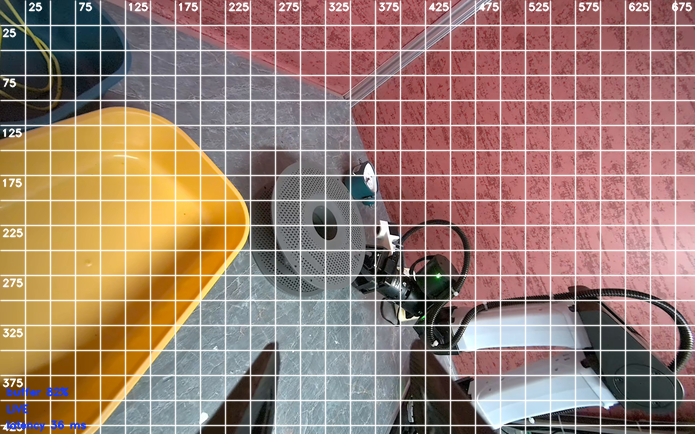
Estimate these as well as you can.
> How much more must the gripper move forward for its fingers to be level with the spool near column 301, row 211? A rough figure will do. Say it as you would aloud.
Twenty-seven centimetres.
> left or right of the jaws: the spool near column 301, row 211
Left.
